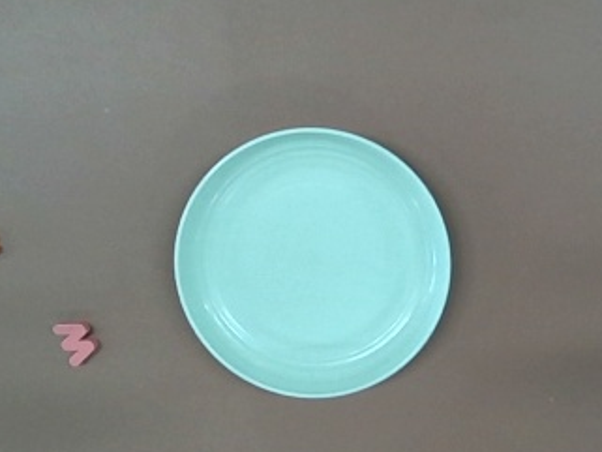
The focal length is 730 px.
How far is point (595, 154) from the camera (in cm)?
52.7
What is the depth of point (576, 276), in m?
0.546
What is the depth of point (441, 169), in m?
0.531
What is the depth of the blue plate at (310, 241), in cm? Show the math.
Physical size ≈ 19.8 cm
Opposite edges: (175, 262), (449, 262)
Apparent size = 449 − 175 = 274 px
Depth = focal length × physical size ÷ apparent size = 730 × 19.8 ÷ 274 = 52.8 cm
